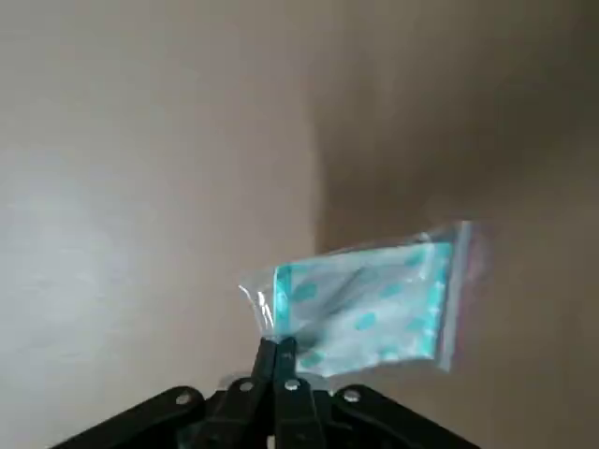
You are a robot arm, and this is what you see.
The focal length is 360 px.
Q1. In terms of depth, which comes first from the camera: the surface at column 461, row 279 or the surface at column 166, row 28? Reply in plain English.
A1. The closer one is the surface at column 166, row 28.

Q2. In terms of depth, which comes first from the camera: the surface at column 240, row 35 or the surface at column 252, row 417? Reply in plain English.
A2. The closer one is the surface at column 252, row 417.

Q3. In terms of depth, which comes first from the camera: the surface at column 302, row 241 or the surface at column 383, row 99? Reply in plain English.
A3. The closer one is the surface at column 383, row 99.

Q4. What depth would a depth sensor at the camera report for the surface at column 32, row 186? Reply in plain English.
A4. Roughly 16.8 cm from the viewpoint.

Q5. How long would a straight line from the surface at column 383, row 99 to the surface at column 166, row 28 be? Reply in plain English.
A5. Straight line: 9.4 cm.

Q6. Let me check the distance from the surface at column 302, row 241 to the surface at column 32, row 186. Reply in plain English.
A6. roughly 13.0 cm

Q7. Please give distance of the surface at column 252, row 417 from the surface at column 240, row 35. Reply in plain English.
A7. Looks like 13.9 cm.

